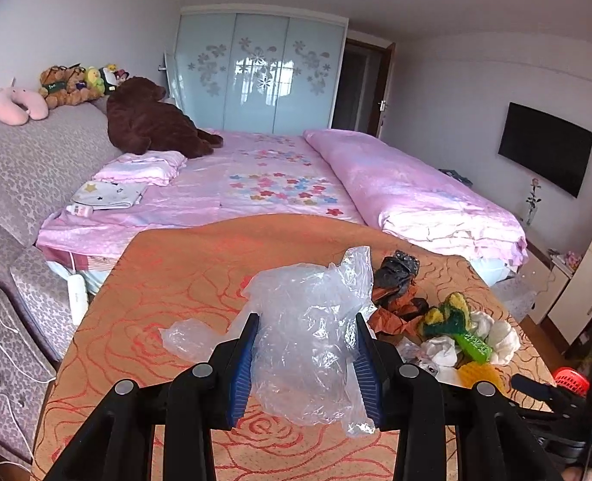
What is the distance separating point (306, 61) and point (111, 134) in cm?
283.2

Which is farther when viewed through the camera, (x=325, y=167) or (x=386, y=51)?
(x=386, y=51)

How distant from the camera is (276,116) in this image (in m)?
3.278

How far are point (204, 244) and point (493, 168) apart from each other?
2.564 m

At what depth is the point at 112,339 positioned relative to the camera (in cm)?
20.2

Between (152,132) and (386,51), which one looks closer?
(152,132)

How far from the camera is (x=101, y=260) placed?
1.835 feet

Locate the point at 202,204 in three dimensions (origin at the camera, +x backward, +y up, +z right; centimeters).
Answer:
(-81.5, 11.9, -29.9)

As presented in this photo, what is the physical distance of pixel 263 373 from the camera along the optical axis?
3.49 inches

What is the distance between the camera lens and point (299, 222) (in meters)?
0.500

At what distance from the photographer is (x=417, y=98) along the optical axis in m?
2.951

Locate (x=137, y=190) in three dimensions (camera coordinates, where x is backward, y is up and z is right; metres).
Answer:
(-0.840, 0.191, -0.580)

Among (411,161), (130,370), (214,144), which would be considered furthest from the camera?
(214,144)

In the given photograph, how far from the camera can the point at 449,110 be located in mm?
2394

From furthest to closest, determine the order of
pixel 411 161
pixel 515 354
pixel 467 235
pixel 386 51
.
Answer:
pixel 386 51
pixel 411 161
pixel 467 235
pixel 515 354

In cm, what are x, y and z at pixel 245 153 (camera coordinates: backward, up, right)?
(-149.1, 51.5, -29.9)

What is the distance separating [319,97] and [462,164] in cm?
202.0

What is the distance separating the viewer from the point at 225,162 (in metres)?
1.283

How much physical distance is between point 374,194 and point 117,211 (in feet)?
2.722

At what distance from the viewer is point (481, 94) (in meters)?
1.866

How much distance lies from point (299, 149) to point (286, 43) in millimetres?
2217

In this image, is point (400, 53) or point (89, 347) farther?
point (400, 53)

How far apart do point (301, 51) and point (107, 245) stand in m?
3.420
